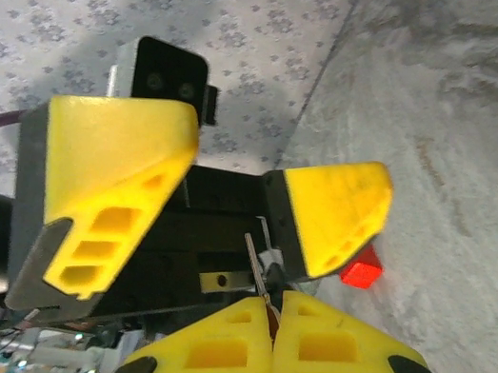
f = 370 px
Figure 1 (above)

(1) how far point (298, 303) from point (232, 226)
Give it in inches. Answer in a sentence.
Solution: The distance separating point (298, 303) and point (232, 226) is roughly 4.3 inches.
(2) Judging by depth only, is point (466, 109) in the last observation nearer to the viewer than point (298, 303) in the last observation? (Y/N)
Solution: N
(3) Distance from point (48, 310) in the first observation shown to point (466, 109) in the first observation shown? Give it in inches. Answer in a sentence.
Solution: The distance separating point (466, 109) in the first observation shown and point (48, 310) in the first observation shown is roughly 12.9 inches.
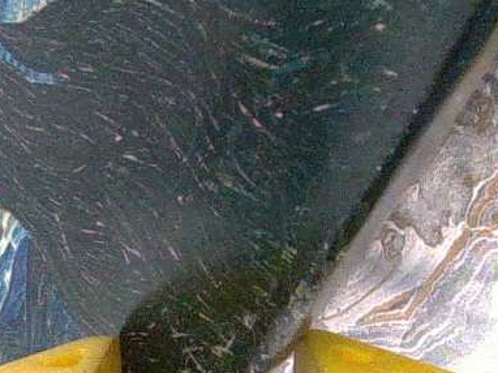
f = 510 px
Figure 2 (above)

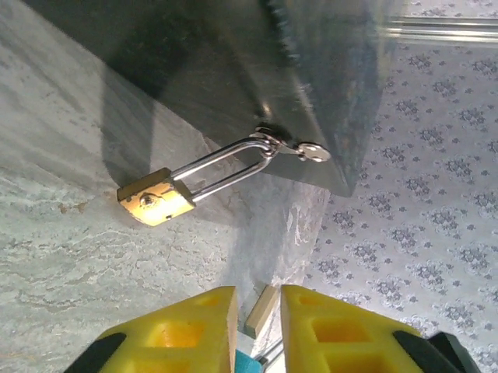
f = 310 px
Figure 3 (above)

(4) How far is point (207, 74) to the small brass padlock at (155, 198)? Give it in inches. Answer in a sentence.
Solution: In the real scene, point (207, 74) and the small brass padlock at (155, 198) are separated by 2.7 inches, point to point.
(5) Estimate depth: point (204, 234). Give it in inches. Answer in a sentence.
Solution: By my estimate, point (204, 234) is 8.8 inches from the camera.
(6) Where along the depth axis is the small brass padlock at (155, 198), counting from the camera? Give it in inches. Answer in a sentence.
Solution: The distance between the lens and the small brass padlock at (155, 198) is 5.5 inches.
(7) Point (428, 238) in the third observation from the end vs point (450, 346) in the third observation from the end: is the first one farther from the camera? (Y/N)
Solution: Y
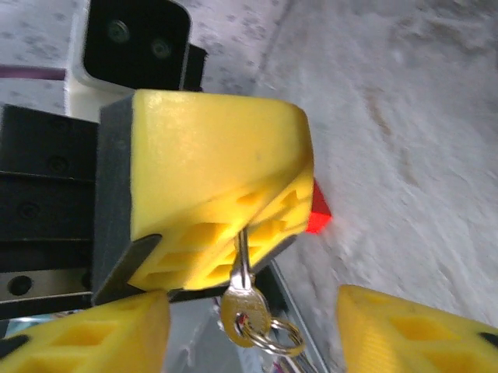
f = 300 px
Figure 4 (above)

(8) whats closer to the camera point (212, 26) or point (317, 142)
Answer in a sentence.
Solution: Of point (212, 26) and point (317, 142), the lower depth value goes to point (317, 142).
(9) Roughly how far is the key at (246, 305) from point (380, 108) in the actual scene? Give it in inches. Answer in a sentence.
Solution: The estimated distance from point (380, 108) to the key at (246, 305) is 10.1 inches.
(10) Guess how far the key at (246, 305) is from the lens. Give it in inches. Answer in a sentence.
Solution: By my estimate, the key at (246, 305) is 2.9 inches from the camera.
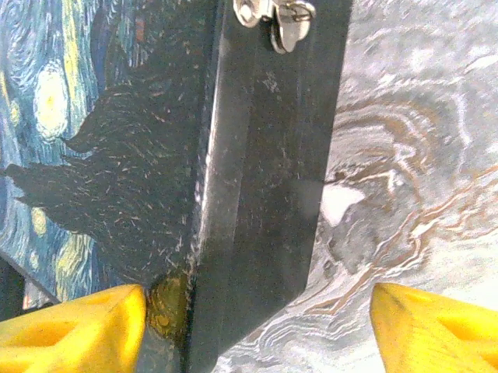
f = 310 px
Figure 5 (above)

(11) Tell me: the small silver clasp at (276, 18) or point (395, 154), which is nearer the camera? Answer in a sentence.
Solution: Of the small silver clasp at (276, 18) and point (395, 154), the lower depth value goes to the small silver clasp at (276, 18).
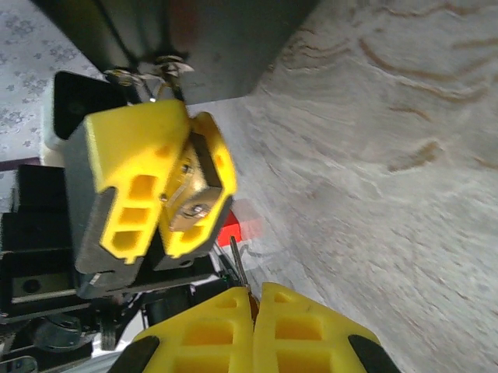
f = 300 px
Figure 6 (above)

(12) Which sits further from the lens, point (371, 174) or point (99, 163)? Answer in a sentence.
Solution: Between point (99, 163) and point (371, 174), the object deeper in the scene is point (371, 174).
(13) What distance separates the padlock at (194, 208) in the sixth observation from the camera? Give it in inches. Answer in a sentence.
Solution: The padlock at (194, 208) in the sixth observation lies at roughly 4.5 inches from the camera.
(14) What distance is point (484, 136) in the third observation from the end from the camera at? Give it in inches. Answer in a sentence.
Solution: Along the camera's viewing axis, point (484, 136) in the third observation from the end is 7.5 inches out.
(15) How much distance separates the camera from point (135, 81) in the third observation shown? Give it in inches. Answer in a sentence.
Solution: The depth of point (135, 81) in the third observation shown is 5.2 inches.
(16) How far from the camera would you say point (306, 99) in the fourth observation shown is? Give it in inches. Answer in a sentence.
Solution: Along the camera's viewing axis, point (306, 99) in the fourth observation shown is 15.7 inches out.
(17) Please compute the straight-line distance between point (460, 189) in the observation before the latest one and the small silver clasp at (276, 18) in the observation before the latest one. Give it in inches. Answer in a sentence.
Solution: The actual distance between point (460, 189) in the observation before the latest one and the small silver clasp at (276, 18) in the observation before the latest one is close to 3.6 inches.
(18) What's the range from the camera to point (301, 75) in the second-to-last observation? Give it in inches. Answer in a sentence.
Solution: Point (301, 75) in the second-to-last observation is at a depth of 4.0 inches.
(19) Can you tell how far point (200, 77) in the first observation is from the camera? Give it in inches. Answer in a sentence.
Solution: The camera is separated from point (200, 77) in the first observation by 7.8 inches.
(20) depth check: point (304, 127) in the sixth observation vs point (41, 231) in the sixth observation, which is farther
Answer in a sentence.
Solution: Comparing point (304, 127) in the sixth observation with point (41, 231) in the sixth observation, the object at greater depth is point (304, 127) in the sixth observation.
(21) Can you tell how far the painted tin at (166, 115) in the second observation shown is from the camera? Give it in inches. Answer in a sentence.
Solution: The distance between the lens and the painted tin at (166, 115) in the second observation shown is 2.9 inches.
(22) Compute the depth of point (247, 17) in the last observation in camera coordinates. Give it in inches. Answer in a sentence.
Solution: Looking through the camera, point (247, 17) in the last observation is about 4.9 inches away.
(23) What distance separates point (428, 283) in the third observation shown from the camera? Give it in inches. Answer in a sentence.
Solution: The depth of point (428, 283) in the third observation shown is 24.0 inches.
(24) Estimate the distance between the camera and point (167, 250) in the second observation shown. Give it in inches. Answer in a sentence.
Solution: Seen from the camera, point (167, 250) in the second observation shown lies at a depth of 3.1 inches.
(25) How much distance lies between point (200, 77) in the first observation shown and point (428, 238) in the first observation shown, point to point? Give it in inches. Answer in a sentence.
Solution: Point (200, 77) in the first observation shown and point (428, 238) in the first observation shown sit about 8.8 inches from each other.
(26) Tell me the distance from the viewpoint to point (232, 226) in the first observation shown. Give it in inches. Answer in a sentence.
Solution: The depth of point (232, 226) in the first observation shown is 7.6 inches.
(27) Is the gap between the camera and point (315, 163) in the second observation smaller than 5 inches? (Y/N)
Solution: Y
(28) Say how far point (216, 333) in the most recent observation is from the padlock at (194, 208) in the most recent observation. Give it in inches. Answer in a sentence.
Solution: Measured point to point, point (216, 333) in the most recent observation and the padlock at (194, 208) in the most recent observation are 2.0 inches apart.
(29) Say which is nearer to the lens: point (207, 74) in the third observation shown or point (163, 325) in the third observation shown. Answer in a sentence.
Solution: Of point (207, 74) in the third observation shown and point (163, 325) in the third observation shown, the shallower in depth is point (163, 325) in the third observation shown.
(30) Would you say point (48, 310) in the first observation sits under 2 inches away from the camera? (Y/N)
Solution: N
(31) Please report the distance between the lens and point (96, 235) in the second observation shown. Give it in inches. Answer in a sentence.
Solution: The range from the camera to point (96, 235) in the second observation shown is 3.4 inches.
